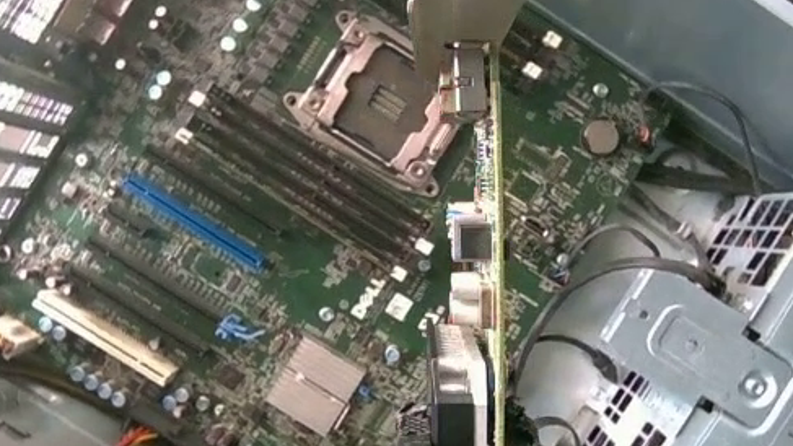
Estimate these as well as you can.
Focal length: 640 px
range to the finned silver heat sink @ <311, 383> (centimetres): 36.2
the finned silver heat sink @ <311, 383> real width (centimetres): 4.2
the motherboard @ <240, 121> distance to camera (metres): 0.362
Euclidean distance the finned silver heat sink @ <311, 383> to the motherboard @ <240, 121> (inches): 6.1
